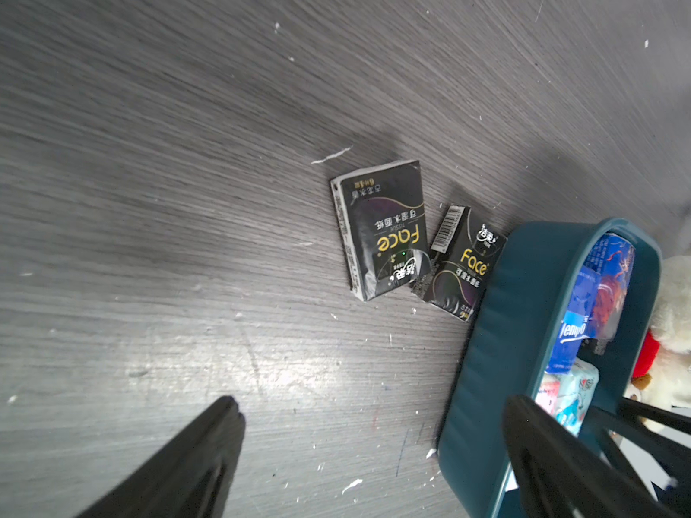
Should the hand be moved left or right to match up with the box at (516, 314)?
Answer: right
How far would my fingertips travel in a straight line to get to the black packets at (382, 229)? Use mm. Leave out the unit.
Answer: 82
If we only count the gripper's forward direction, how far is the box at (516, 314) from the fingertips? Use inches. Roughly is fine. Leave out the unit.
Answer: 4
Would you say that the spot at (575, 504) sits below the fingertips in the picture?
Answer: yes
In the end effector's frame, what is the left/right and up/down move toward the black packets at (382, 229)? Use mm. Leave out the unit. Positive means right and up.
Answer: [9, 29]
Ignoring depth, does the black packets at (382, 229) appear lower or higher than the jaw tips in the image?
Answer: higher
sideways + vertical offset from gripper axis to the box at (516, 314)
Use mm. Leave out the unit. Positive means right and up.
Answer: [103, -39]
